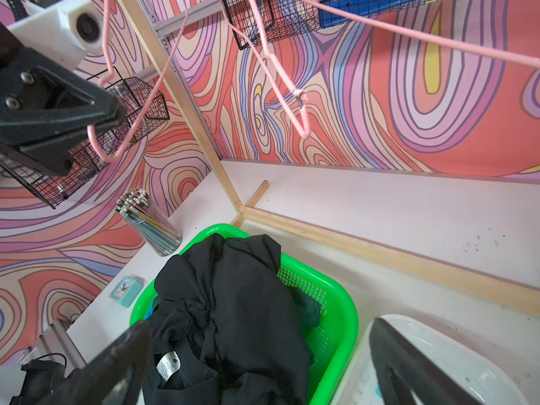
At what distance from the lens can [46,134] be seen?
0.158m

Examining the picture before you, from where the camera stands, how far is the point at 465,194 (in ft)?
1.698

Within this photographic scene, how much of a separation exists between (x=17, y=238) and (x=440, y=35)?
1.017 m

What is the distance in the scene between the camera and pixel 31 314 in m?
0.567

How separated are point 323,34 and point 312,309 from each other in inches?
21.73

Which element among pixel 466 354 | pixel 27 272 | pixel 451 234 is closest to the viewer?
pixel 466 354

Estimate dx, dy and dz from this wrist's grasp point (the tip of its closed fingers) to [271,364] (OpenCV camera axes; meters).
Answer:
(0.005, 0.162, 0.224)

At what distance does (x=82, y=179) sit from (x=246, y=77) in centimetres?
51.5

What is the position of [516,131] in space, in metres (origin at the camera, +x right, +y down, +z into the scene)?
(0.496, -0.134, 0.476)

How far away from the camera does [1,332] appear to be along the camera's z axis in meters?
0.525

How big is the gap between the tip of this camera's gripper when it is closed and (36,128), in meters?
0.197

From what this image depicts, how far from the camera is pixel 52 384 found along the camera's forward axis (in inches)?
14.34

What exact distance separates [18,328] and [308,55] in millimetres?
976

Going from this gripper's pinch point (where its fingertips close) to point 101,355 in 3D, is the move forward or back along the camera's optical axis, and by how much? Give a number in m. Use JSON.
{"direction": "back", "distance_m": 0.028}

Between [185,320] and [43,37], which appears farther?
[185,320]

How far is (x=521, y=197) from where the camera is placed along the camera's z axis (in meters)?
0.476

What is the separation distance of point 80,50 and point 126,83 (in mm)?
530

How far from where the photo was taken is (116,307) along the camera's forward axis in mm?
581

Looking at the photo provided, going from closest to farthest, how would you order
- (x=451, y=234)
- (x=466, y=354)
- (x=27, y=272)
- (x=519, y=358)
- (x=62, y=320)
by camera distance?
(x=466, y=354), (x=519, y=358), (x=451, y=234), (x=27, y=272), (x=62, y=320)

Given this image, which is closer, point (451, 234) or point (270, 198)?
point (451, 234)

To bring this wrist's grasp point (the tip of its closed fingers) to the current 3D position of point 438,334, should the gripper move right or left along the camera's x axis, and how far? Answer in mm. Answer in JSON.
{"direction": "right", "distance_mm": 226}

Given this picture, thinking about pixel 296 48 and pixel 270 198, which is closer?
pixel 296 48

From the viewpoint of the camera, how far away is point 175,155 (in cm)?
84.4

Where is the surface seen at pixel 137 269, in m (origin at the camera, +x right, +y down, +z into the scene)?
(-0.395, 0.185, 0.658)

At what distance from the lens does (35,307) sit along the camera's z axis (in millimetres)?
571

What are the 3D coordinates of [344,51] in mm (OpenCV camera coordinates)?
(172, -326, 531)

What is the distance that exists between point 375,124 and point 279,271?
439mm
